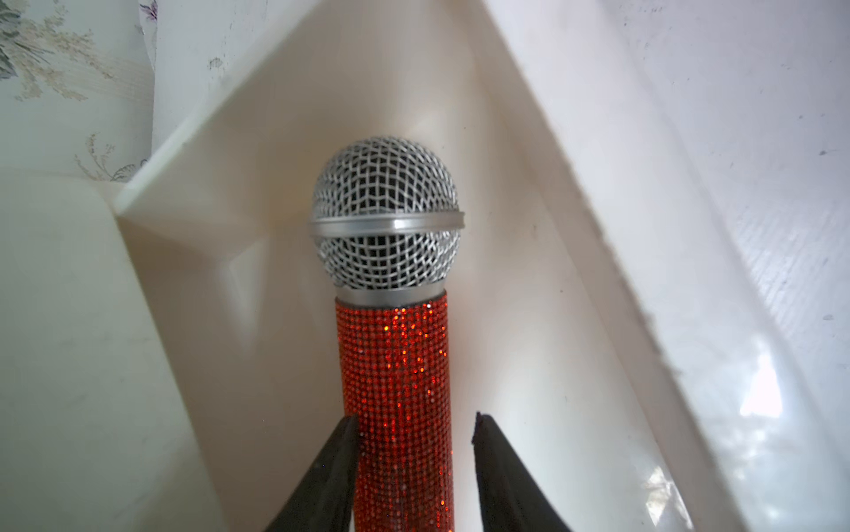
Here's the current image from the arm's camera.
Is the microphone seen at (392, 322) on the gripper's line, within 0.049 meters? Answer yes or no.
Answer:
Yes.
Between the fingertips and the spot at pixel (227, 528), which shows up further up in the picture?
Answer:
The fingertips.
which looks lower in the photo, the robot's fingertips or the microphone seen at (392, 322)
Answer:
The robot's fingertips.
